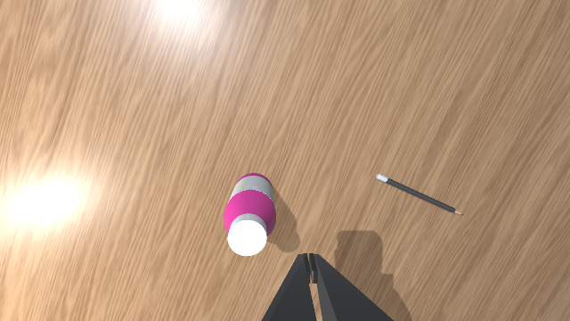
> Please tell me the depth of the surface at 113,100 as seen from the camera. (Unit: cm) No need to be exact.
Approximately 28cm.
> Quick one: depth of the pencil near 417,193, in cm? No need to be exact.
Around 32cm.
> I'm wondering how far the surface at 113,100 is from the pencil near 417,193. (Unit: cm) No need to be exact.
Best guess: 39cm.
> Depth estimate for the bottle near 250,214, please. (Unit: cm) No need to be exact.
Estimated at 20cm.
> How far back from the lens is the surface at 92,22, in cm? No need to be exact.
About 26cm from the camera.
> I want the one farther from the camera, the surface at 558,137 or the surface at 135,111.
Probably the surface at 558,137.
